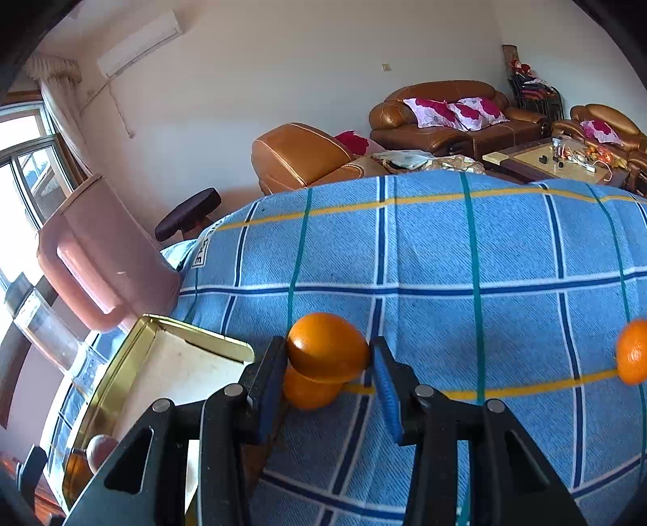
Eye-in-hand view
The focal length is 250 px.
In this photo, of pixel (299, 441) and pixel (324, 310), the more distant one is pixel (324, 310).
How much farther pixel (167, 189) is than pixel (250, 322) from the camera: 164 cm.
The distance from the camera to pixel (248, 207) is 29 cm.
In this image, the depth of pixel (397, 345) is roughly 16 cm.
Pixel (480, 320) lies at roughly 15 cm from the camera.
